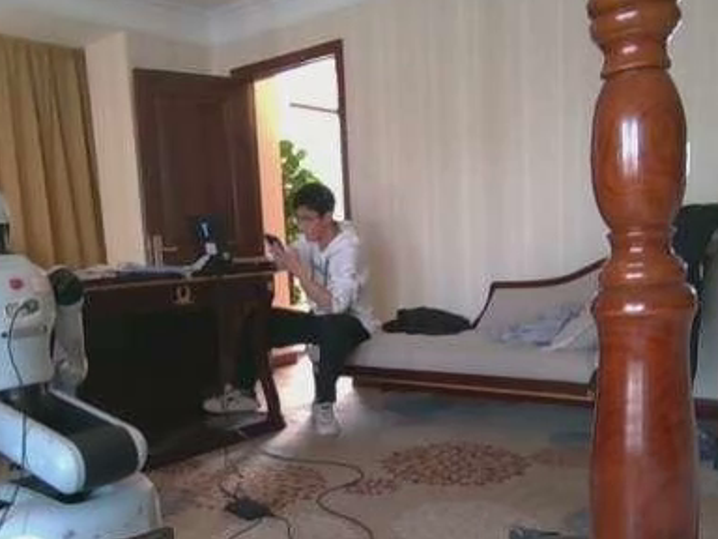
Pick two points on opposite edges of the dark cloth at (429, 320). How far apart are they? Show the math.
Actual span ≈ 42.5 cm
Edge pixels: (391, 320), (468, 320)
Apparent span = 468 − 391 = 77 px
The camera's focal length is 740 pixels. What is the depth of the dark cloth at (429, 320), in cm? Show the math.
Distance = focal length × actual span ÷ apparent span = 740 × 42.5 ÷ 77 = 408.4 cm
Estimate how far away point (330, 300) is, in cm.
349.3
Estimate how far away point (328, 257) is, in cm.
352.5
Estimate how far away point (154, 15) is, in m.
4.561
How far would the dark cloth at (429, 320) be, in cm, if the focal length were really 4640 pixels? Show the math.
Distance = focal length × actual span ÷ apparent span = 4640 × 42.5 ÷ 77 = 2561.0 cm
